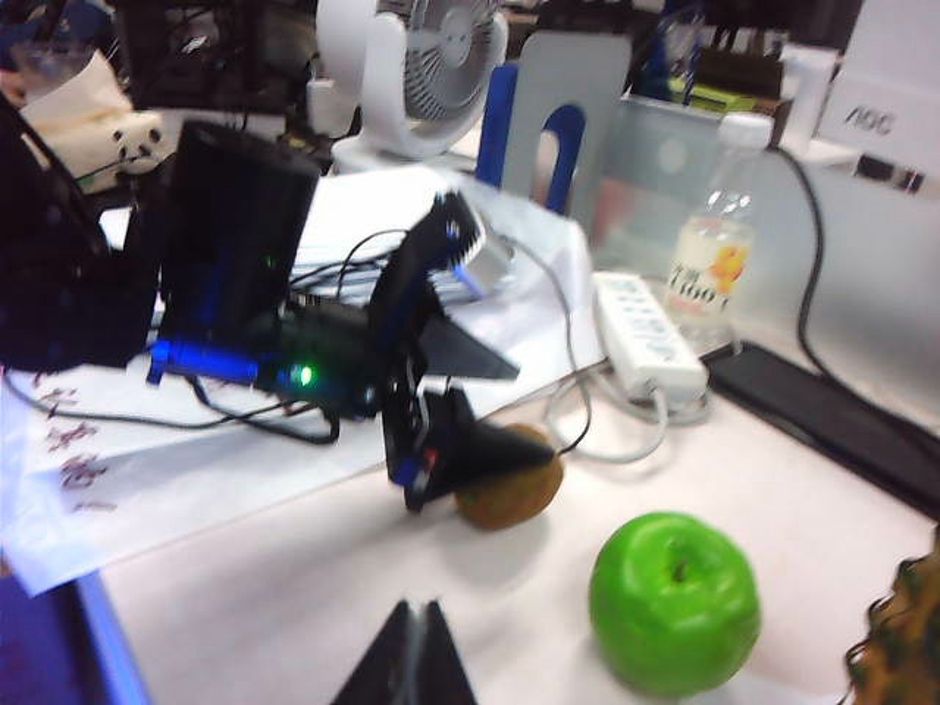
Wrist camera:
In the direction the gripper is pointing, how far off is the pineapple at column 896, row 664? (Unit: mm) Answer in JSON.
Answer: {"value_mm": 66}
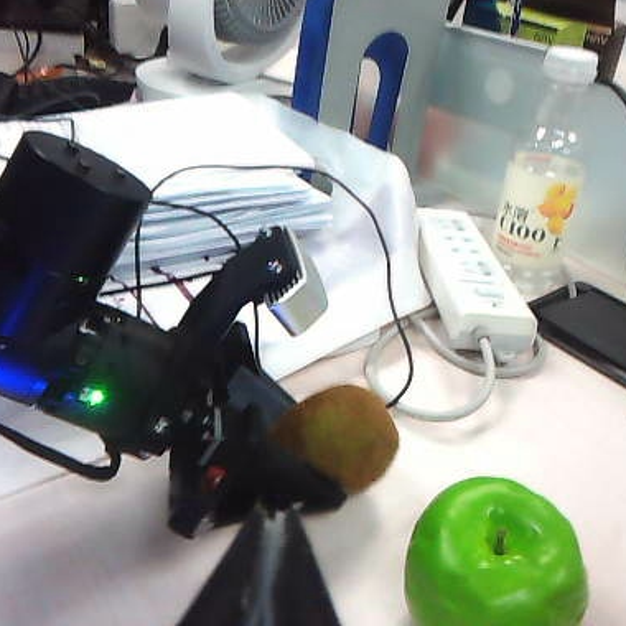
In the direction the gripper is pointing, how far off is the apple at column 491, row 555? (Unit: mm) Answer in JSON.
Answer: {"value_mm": 136}
